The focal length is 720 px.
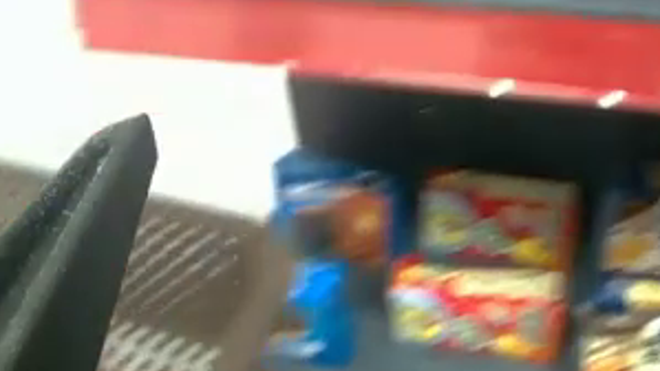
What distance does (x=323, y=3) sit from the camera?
0.369 metres

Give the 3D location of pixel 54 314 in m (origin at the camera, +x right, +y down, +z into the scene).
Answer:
(-0.034, 0.016, 0.093)

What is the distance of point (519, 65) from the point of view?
348 millimetres

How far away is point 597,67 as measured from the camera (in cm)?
33.9

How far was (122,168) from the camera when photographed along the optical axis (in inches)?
4.54

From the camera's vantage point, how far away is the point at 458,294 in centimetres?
59.4

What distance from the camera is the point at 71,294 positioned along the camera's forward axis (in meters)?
0.098

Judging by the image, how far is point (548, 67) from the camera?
344 millimetres

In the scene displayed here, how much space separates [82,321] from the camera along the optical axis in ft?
0.333

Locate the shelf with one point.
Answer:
[597, 9]
